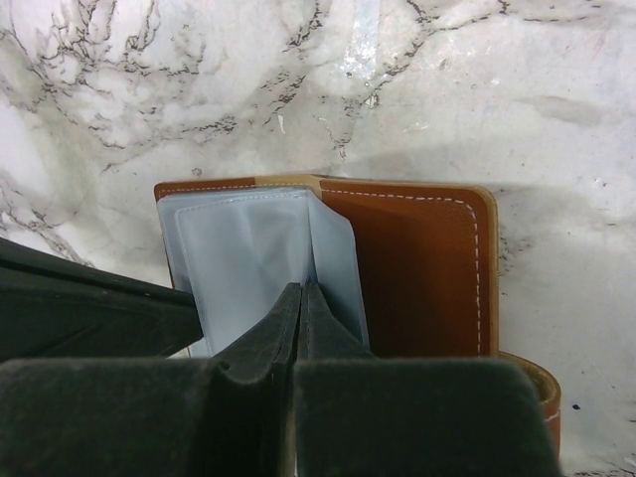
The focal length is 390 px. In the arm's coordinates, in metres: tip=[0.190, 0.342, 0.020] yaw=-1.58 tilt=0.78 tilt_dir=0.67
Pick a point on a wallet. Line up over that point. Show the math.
Wallet: pixel (420, 298)
Spot straight below the gripper: (316, 284)
Offset right in the image ≈ 0.048 m
Offset up in the image ≈ 0.013 m (measured in the arm's xy plane; from this camera angle, the point appears below the landing spot)
Image right, in the arm's axes = (cos(yaw), sin(yaw)) = (cos(-1.58), sin(-1.58)) = (-0.009, -1.000)
Image up, in the arm's axes = (-sin(yaw), cos(yaw)) = (1.000, -0.009)
Move = offset right × image right + offset up × image up = 0.048 × (-0.009, -1.000) + 0.013 × (1.000, -0.009) = (0.013, -0.048) m
Goal = tip + move = (0.190, 0.342) + (0.013, -0.048) = (0.203, 0.294) m
Distance to move = √(0.013² + (-0.048)²) = 0.050 m
Lined up to begin with (within 0.02 m)? 0.050 ≥ 0.02, so no
